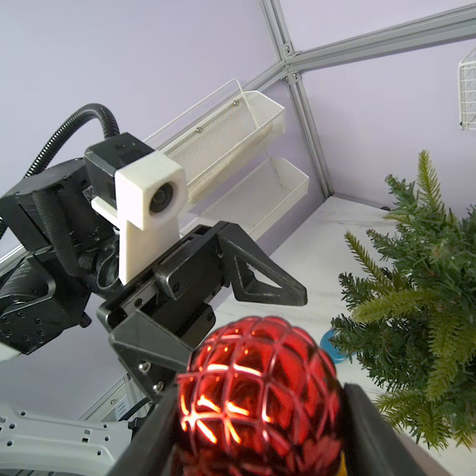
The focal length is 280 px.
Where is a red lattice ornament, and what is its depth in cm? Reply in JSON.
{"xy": [259, 389], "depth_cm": 7.4}
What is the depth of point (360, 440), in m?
0.066
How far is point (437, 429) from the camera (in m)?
0.238
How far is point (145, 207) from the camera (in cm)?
14.5
